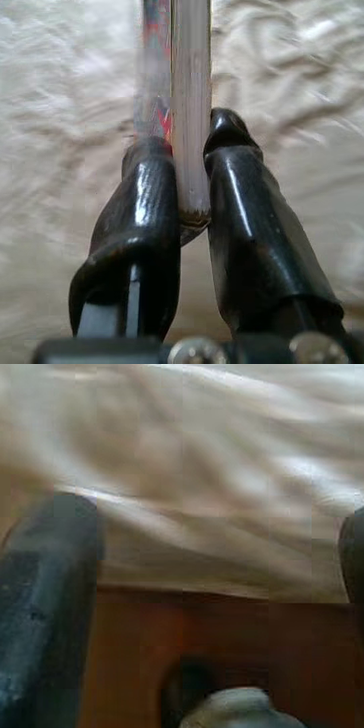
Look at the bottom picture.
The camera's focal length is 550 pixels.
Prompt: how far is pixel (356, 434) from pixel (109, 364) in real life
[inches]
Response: ~4.9 in

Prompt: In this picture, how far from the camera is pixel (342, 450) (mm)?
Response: ~258 mm

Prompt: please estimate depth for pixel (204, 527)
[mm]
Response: ~269 mm

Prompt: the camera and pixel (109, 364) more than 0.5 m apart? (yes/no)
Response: no

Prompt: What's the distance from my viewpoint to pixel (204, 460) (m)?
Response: ~0.260 m

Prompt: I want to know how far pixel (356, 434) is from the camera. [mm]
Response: ~257 mm

